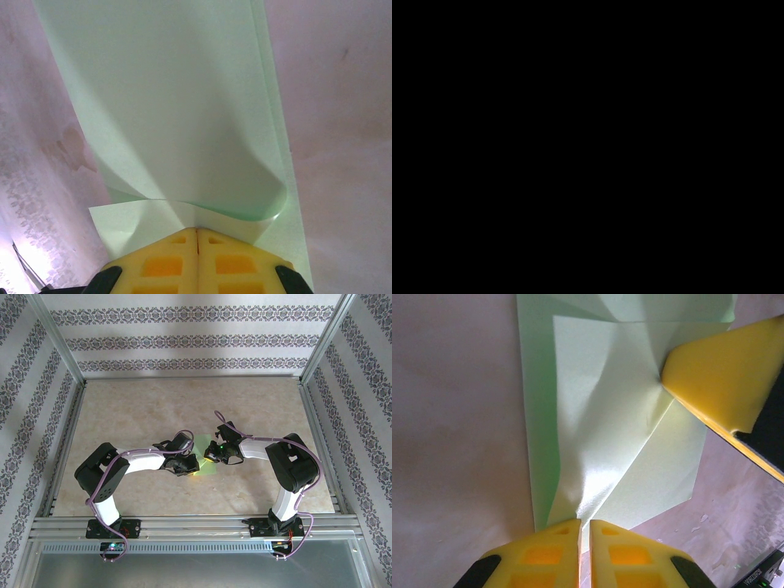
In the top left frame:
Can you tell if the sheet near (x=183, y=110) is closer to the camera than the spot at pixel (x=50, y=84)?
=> Yes.
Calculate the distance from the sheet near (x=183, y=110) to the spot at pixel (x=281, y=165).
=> 34 millimeters.
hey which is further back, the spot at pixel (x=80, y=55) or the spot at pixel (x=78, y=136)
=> The spot at pixel (x=78, y=136).
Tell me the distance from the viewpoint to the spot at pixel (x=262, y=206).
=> 70 millimeters.
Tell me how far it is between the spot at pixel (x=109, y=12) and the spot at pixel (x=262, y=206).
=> 81 millimeters.
